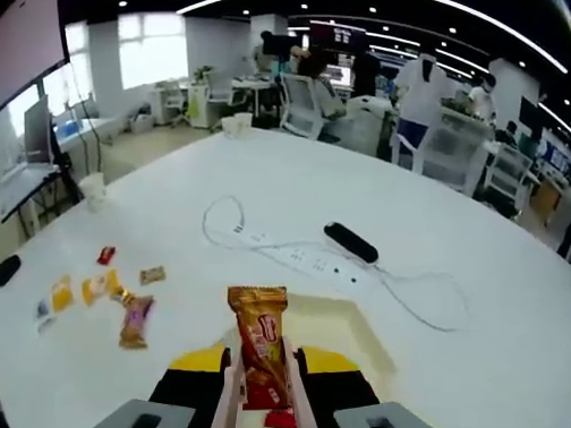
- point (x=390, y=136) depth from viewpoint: 234.1 cm.
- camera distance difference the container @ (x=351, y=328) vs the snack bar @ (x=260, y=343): 17.1 cm.
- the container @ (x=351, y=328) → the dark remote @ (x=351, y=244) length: 17.0 cm.
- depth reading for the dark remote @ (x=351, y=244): 42.4 cm.
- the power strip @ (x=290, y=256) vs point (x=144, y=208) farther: Point (x=144, y=208).
